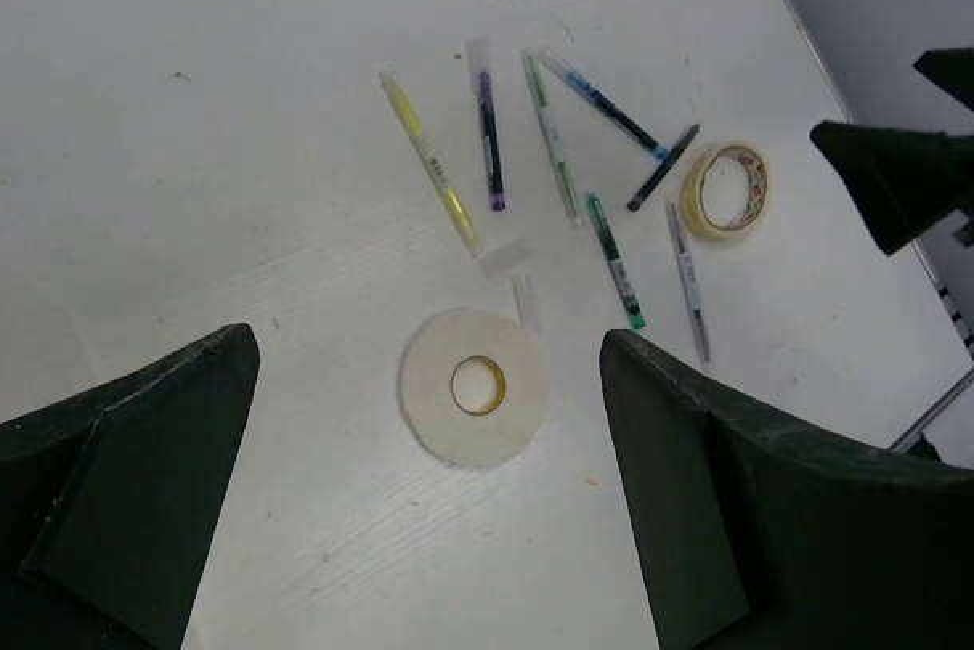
How much more forward travel do the fingers need to be level with the green pen at (565,183)? Answer in a sentence. The axial distance from the jaws to the green pen at (565,183) is 11.7 inches.
With respect to the gripper, is the green pen at (565,183) located on the left or on the right? Answer in a sentence. To bring the tool in line with the green pen at (565,183), nudge it right.
Along the line the hand is pointing, how far ahead of the fingertips does the yellow pen at (393,92) lie? Answer in a sentence. Counting only the direction the gripper points, the yellow pen at (393,92) is ahead of the jaw tips by 12.7 inches.
